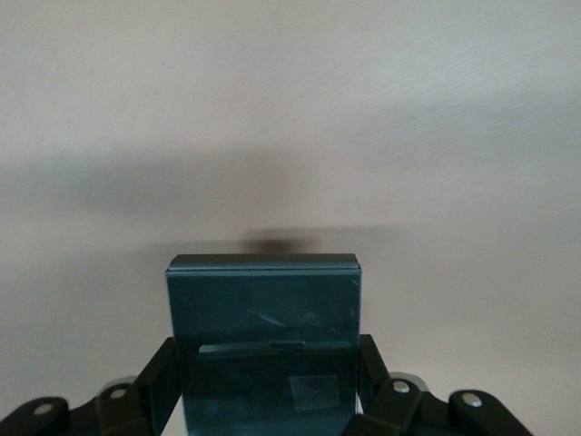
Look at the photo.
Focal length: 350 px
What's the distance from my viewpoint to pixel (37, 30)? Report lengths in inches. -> 6.1 inches or so.
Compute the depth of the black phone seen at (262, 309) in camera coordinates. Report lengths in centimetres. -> About 12.8 centimetres.
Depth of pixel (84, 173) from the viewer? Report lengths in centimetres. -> Maybe 17.0 centimetres.
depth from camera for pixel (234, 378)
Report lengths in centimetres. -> Somewhere near 13.3 centimetres.
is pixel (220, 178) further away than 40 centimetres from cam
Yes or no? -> No.
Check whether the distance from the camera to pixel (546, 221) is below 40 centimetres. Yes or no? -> Yes.
